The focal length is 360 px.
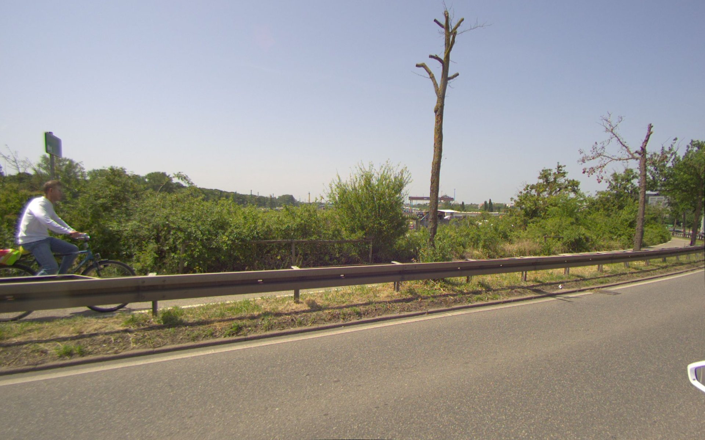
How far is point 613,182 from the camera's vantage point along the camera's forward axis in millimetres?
33335

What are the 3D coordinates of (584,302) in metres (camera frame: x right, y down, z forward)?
(4.57, 1.53, 7.19)

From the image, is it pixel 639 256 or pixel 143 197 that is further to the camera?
pixel 639 256

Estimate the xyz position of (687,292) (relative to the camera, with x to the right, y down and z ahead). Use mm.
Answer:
(7903, 1593, 8595)

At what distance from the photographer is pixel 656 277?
1086 centimetres

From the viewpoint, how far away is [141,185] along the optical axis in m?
8.72

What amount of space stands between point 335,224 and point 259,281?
6121mm

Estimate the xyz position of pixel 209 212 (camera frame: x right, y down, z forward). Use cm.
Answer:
(-328, -22, 813)

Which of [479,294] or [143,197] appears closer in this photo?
[479,294]

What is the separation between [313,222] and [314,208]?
1.22ft

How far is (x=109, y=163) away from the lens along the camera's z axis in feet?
27.3

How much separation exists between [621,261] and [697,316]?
6.85 m

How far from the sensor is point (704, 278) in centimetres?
1099

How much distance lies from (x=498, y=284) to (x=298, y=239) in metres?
4.75

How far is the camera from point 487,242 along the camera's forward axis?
1432 cm

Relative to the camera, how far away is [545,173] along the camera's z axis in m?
32.6

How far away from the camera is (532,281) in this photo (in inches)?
339

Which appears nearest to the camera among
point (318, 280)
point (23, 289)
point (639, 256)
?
point (23, 289)

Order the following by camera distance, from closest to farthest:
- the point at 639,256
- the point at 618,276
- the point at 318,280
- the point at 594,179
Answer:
1. the point at 318,280
2. the point at 618,276
3. the point at 639,256
4. the point at 594,179

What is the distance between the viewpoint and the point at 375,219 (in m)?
10.6

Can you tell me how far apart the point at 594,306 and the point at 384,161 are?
6.44 m

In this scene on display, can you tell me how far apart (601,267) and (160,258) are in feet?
41.1

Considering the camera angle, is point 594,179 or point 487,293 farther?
point 594,179
